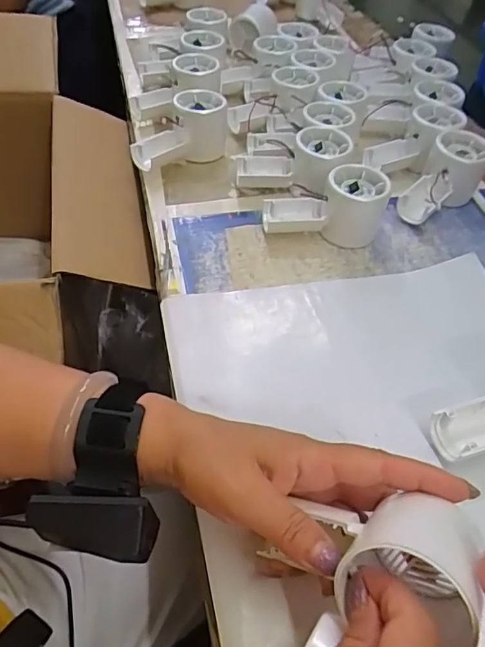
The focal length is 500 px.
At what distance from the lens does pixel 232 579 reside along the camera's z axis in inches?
11.15

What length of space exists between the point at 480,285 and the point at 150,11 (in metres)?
0.731

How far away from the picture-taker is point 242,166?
518 millimetres

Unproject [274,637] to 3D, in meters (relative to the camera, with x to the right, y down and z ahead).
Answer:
(0.017, 0.169, 0.267)

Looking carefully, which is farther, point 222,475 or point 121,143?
point 121,143

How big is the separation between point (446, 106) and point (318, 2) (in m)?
0.405

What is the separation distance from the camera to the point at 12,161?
2.151 ft

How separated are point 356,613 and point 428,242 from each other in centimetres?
36.9

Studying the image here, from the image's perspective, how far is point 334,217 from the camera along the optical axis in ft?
1.535

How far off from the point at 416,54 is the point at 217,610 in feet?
2.202

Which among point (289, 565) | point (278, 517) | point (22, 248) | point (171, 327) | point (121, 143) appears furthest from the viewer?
point (22, 248)

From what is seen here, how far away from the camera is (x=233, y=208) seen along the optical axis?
1.669 ft

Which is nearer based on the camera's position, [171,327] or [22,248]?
[171,327]

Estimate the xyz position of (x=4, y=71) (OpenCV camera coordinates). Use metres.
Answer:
(-0.343, -0.363, 0.716)

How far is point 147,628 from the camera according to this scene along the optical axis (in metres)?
0.451

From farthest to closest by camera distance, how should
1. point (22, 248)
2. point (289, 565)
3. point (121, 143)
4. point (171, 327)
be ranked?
point (22, 248) > point (121, 143) > point (171, 327) > point (289, 565)

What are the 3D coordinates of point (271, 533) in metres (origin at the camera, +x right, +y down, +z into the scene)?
(0.014, 0.101, 0.238)

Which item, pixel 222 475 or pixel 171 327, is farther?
pixel 171 327

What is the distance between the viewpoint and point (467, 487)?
0.798 ft

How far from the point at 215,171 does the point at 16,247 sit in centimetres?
37.2

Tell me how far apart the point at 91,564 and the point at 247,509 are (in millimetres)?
288

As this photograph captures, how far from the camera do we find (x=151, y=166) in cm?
51.8

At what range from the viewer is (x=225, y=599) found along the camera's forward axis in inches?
10.90
